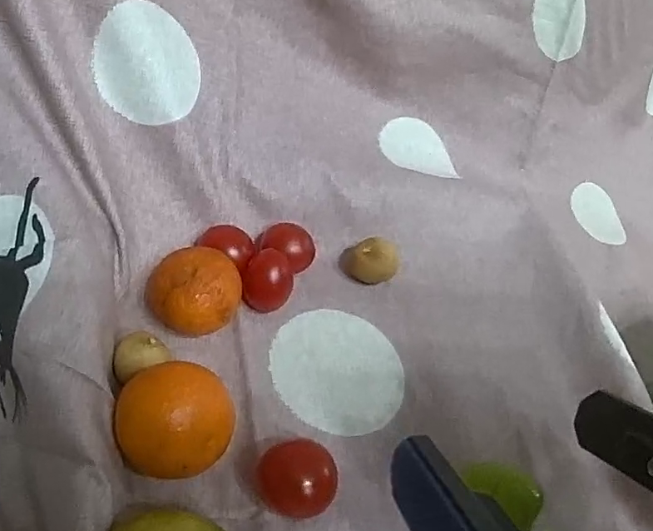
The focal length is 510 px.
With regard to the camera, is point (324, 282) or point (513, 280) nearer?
point (324, 282)

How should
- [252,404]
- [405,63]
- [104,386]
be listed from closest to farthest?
[104,386] < [252,404] < [405,63]

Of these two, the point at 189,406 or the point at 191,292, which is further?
the point at 191,292

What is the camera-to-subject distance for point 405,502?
0.345 ft

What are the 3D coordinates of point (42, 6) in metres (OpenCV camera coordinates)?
(-0.137, -0.139, 0.209)

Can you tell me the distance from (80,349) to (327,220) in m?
0.163

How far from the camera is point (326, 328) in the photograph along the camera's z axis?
0.258 metres

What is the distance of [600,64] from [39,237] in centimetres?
45.6

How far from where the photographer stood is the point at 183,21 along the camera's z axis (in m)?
0.259

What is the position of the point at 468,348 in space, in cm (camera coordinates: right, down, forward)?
(8.0, 4.3, 27.1)

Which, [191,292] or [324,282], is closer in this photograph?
[191,292]

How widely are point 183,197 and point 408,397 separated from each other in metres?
0.154

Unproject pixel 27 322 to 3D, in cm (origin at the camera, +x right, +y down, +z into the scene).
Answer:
(-11.2, 2.1, 16.8)

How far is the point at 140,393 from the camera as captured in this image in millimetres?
165

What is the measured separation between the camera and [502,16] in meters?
0.332

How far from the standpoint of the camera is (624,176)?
44.6cm

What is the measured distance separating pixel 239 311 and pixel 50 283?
98 mm

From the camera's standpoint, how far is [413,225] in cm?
30.8

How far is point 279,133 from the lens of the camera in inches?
11.41

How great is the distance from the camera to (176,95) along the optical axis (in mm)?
256

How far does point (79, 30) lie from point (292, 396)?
0.709 feet

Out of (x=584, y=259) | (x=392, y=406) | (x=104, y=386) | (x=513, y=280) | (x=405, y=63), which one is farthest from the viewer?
(x=584, y=259)

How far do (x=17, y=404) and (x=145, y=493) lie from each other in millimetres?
61
